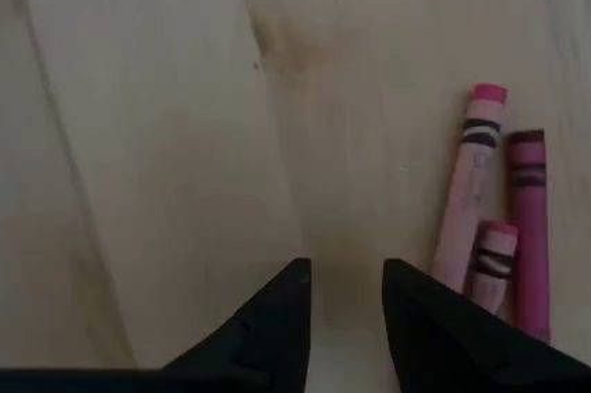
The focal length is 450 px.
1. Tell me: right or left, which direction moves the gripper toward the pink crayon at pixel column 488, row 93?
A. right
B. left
A
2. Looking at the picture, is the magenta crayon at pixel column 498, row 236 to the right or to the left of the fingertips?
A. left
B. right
B
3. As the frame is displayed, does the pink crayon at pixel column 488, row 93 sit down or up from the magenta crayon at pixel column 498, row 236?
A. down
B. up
B
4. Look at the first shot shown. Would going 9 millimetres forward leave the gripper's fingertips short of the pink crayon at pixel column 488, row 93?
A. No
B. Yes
B
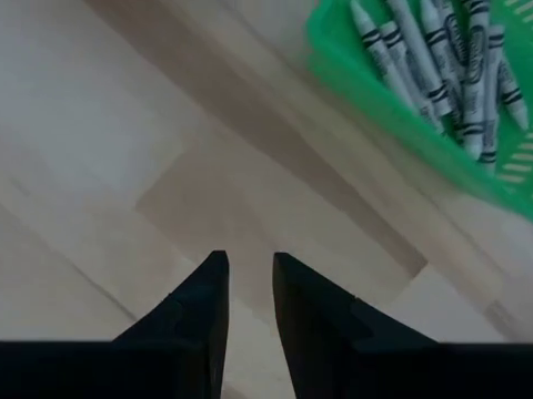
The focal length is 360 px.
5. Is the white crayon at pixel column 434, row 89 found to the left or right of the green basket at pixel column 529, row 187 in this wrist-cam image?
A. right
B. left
B
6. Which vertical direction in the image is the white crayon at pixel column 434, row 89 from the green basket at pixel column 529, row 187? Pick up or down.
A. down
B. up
B
